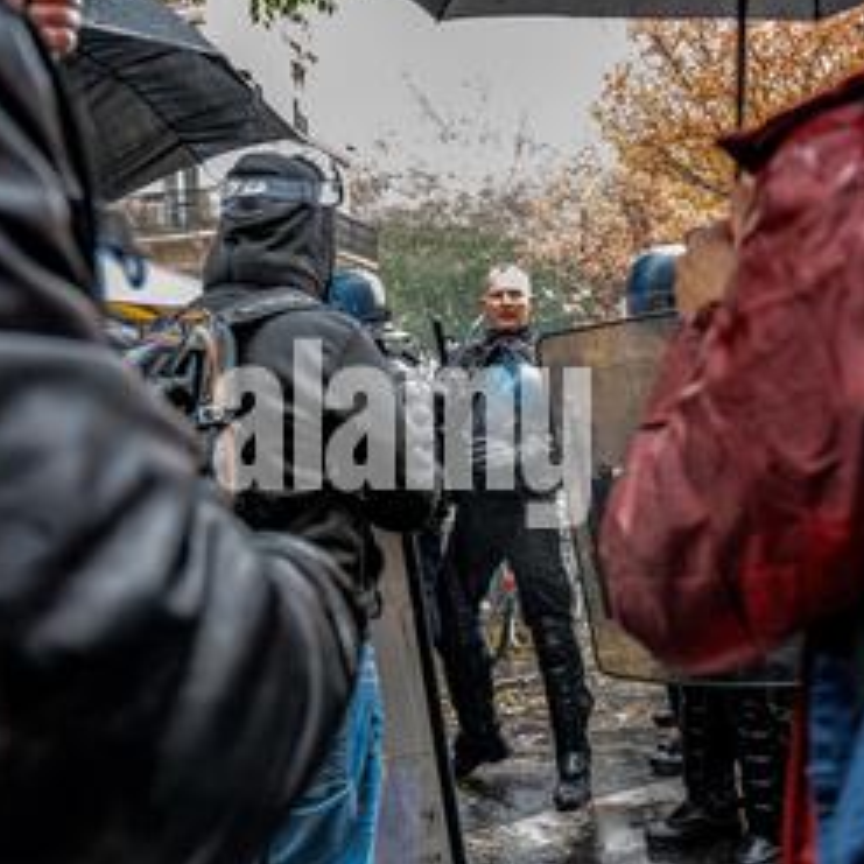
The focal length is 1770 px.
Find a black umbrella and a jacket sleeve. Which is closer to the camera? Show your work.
Black umbrella: at (159, 92), depth ≈ 281.2 cm
Jacket sleeve: at (806, 393), depth ≈ 126.1 cm
Comparison: 126.1 < 281.2
Closer to the camera: jacket sleeve
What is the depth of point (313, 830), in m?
1.841
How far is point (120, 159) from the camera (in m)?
2.921
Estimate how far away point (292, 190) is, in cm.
194.5
